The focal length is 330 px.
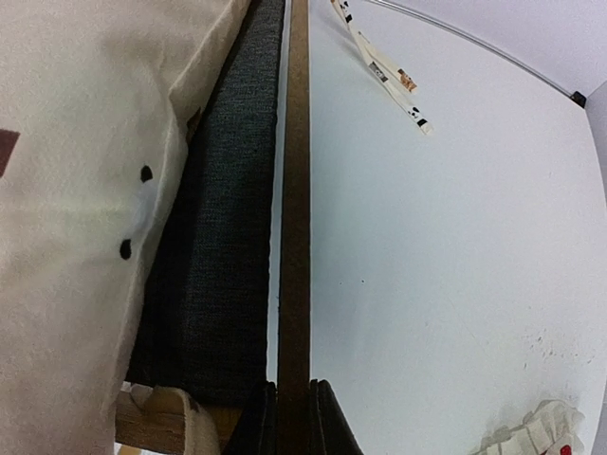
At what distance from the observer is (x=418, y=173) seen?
0.981ft

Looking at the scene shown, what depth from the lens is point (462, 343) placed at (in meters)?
0.251

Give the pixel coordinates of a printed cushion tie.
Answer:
(379,66)

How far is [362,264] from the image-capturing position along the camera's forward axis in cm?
26.4

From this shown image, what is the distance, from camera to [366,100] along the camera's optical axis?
1.053ft

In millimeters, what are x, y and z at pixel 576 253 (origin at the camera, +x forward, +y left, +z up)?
(296, -340, -31)

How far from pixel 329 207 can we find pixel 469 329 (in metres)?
0.169

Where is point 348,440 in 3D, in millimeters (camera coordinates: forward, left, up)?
(60, -11, -46)

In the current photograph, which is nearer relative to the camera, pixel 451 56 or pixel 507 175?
pixel 507 175

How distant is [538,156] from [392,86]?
0.701ft

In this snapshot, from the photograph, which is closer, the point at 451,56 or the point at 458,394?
the point at 458,394

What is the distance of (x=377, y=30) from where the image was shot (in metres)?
0.366

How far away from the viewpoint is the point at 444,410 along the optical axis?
230mm

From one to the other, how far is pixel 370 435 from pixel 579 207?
0.385 m

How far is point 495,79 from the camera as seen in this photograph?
0.370 m

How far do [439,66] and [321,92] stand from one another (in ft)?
0.579

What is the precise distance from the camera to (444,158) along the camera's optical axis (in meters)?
0.309

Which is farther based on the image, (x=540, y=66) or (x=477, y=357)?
(x=540, y=66)
